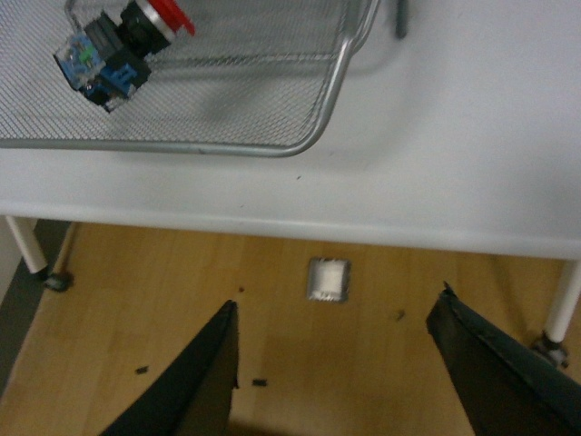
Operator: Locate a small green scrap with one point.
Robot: not in frame
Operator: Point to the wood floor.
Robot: (136, 301)
